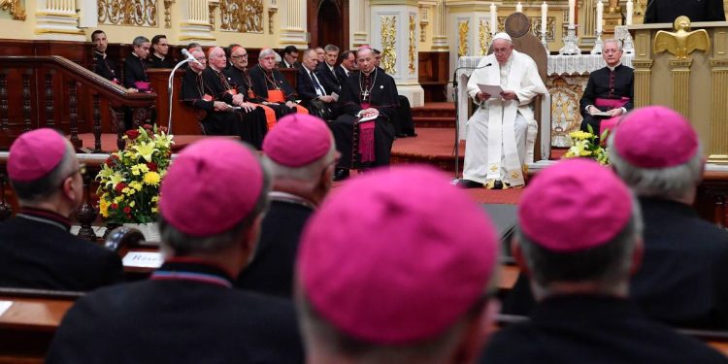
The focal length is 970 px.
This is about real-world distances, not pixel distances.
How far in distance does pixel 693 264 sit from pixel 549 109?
8.07 m

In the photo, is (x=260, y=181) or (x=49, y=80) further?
(x=49, y=80)

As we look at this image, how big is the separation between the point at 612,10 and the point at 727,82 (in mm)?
8252

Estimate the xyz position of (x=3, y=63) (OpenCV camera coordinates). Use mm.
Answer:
(-3260, -1070, 8773)

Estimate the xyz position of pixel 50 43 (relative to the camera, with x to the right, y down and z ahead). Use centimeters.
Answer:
(-354, -157, 1096)

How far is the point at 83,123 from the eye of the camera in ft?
36.4

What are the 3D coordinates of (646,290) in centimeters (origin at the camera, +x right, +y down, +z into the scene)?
(76, 29, 260)

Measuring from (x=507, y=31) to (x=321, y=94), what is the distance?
313cm

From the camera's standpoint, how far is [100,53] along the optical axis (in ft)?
37.0

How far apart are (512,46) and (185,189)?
7928mm

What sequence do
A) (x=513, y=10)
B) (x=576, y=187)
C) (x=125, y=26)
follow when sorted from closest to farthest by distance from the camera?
1. (x=576, y=187)
2. (x=125, y=26)
3. (x=513, y=10)

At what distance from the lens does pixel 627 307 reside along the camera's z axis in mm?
1758

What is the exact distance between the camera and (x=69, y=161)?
127 inches

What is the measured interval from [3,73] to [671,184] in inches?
294

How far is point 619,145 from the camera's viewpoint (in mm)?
2746

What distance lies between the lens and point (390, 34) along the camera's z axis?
1666 cm

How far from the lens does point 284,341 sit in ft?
6.32

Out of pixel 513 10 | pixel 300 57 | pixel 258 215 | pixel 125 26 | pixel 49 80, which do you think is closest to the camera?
pixel 258 215

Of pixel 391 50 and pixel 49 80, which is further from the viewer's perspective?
pixel 391 50

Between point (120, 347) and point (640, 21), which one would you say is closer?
point (120, 347)

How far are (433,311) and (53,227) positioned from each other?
7.45ft

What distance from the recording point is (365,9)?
17.3 metres

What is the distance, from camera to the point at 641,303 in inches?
103
